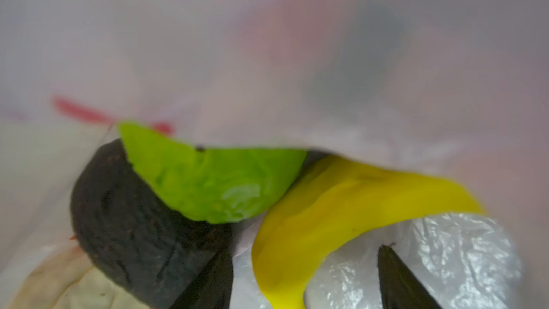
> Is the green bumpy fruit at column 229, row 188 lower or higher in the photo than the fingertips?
higher
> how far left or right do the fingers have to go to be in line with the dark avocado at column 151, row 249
left: 2.3 inches
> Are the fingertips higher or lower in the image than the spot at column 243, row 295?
higher
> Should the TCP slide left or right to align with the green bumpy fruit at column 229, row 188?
left
